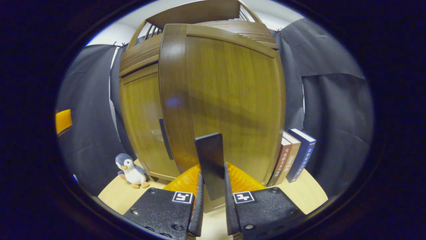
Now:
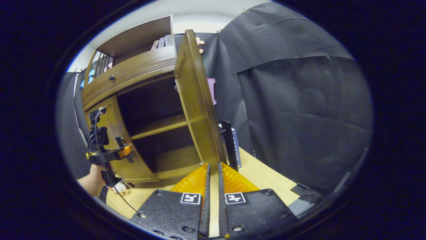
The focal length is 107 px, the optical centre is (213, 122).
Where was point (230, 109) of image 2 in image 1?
[290, 114]
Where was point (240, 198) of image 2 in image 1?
on the gripper
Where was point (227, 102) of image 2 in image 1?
[287, 105]
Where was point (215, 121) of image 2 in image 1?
moved
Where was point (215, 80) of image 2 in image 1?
hidden
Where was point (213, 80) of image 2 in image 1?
hidden
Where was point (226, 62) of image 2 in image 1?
[291, 62]
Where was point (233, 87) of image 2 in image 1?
[296, 91]
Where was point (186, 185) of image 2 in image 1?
on the gripper
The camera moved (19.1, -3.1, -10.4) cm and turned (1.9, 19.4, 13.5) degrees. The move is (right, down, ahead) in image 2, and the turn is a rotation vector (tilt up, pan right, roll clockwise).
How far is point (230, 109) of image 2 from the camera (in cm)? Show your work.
In image 1: (290, 114)
Lens distortion: too large to triangulate
Estimated depth ≈ 109.5 cm
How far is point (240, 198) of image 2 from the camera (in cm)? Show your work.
In image 1: it moves with the camera, so can't triangulate
Estimated depth ≈ 5.7 cm
